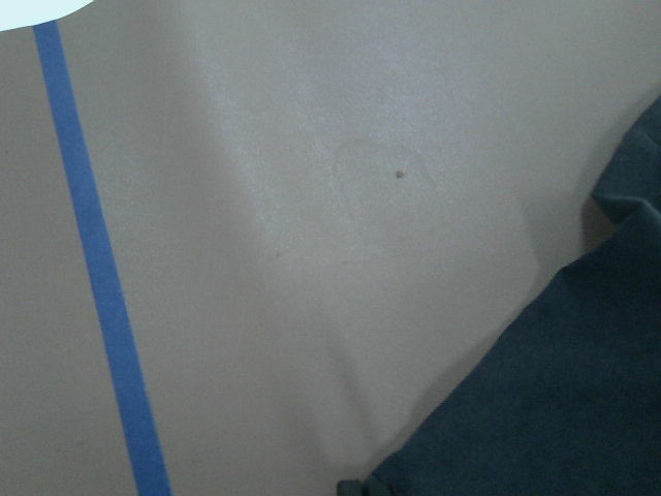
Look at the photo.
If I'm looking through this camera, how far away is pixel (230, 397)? 165 millimeters
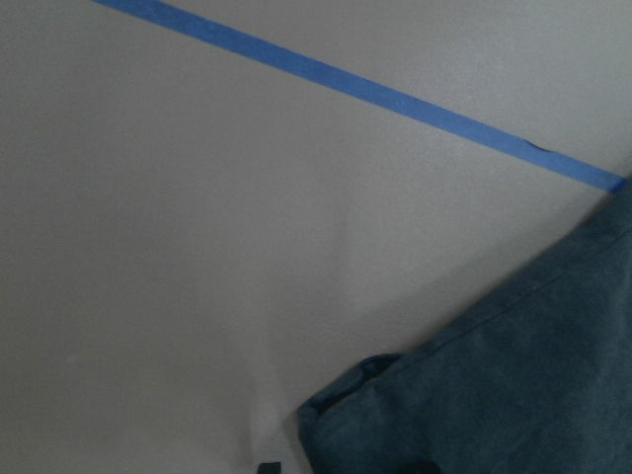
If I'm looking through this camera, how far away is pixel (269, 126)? 193 millimeters
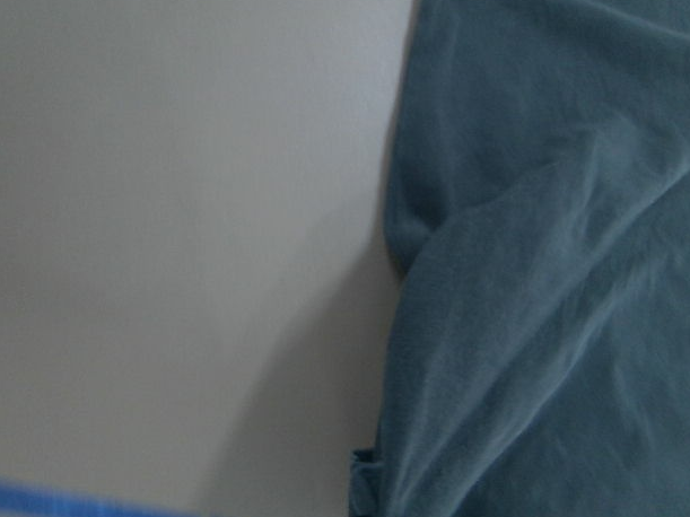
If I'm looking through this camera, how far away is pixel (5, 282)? 174 millimeters
